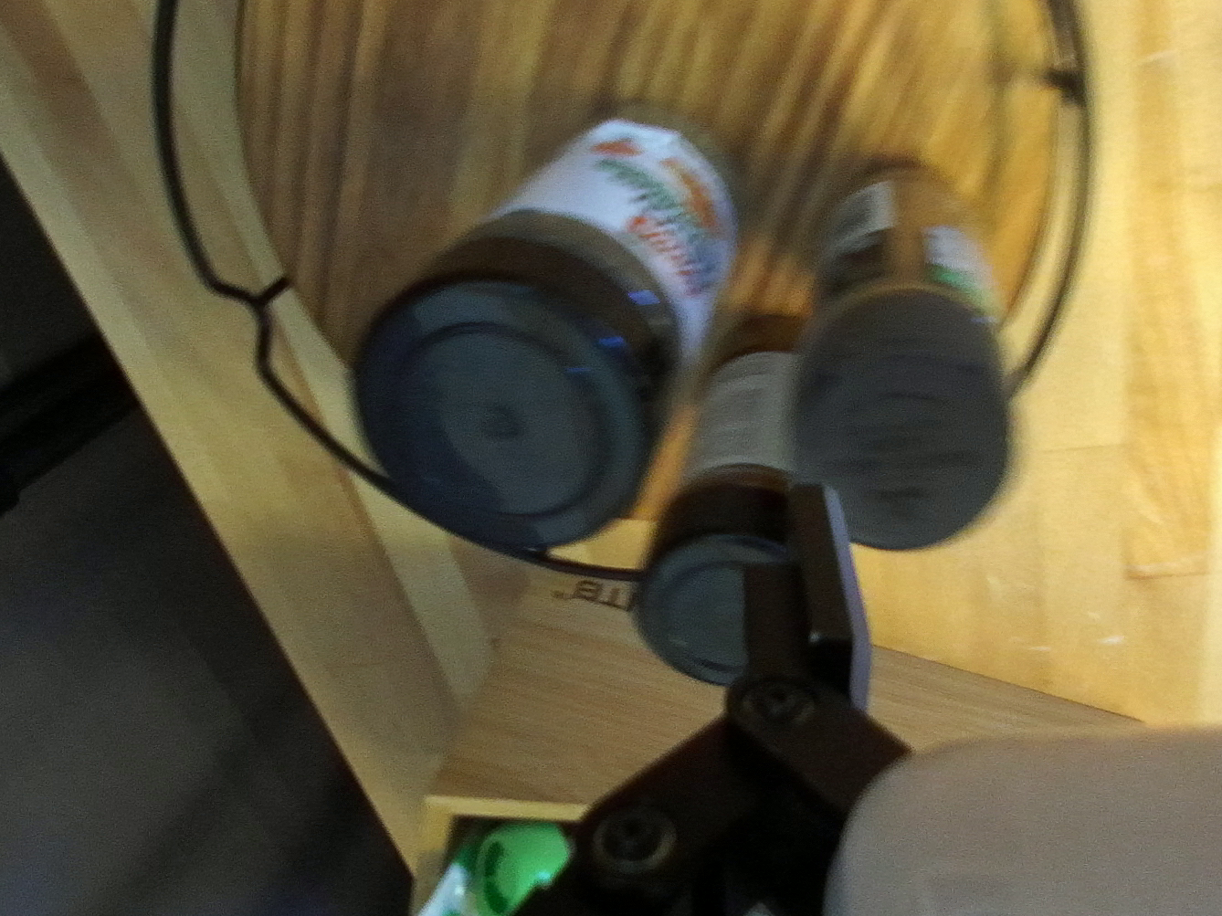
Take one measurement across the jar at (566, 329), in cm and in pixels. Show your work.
Actual span ≈ 4.5 cm
Endpoints: (428, 269), (674, 377)
Span in the image = √((674 − 428)² + (377 − 269)²) = 269 px
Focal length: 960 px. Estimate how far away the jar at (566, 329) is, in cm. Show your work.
Distance = focal length × actual span / span in the image = 960 × 4.5 / 269 = 16.1 cm
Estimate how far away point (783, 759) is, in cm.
9.8
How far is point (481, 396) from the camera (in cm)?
16.1
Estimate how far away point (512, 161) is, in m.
0.27
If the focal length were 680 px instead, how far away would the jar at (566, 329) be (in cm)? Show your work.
Distance = focal length × actual span / span in the image = 680 × 4.5 / 269 = 11.4 cm
